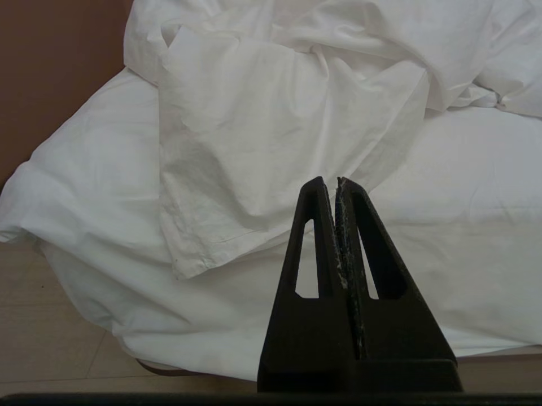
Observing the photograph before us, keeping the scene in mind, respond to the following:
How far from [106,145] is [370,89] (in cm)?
30.3

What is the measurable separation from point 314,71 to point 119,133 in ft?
0.795

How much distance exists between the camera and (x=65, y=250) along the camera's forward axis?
405 millimetres

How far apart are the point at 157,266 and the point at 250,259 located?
104 mm

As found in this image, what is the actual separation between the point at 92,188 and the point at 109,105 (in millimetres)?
161

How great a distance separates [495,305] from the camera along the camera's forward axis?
41.3 centimetres

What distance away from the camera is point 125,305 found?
0.486 metres

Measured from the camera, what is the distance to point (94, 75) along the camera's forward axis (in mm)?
1977

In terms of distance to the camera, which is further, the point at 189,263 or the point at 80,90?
the point at 80,90

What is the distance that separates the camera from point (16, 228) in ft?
1.342

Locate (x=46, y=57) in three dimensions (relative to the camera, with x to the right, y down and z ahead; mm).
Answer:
(-938, -611, 1624)

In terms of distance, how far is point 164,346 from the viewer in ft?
1.595

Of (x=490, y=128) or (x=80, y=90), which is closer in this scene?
(x=490, y=128)

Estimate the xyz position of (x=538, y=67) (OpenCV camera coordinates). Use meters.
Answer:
(0.311, -0.159, 0.392)

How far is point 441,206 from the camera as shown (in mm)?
365

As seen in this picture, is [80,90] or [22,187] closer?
[22,187]

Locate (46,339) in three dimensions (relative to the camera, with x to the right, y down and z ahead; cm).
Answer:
(-52.5, 32.2, 90.7)

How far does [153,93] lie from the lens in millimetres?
536

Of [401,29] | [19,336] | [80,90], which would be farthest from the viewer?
[80,90]

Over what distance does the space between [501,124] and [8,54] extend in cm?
165.7

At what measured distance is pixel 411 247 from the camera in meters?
0.388

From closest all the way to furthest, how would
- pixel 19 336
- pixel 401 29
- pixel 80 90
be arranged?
pixel 401 29 → pixel 19 336 → pixel 80 90

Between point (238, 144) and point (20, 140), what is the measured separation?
145.4cm
